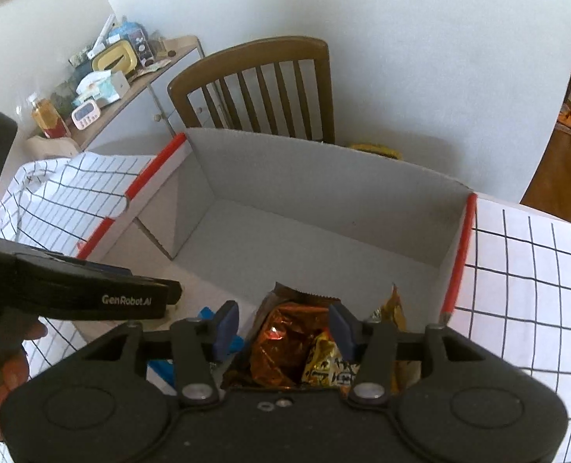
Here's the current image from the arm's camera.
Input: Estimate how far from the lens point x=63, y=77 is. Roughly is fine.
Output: 24 in
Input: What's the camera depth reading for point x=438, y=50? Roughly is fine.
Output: 26 in
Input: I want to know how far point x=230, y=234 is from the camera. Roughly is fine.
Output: 13 in
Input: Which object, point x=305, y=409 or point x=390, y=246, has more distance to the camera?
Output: Point x=390, y=246
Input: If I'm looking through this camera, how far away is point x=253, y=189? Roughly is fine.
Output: 12 in
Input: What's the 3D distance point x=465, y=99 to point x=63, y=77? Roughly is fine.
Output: 51 in
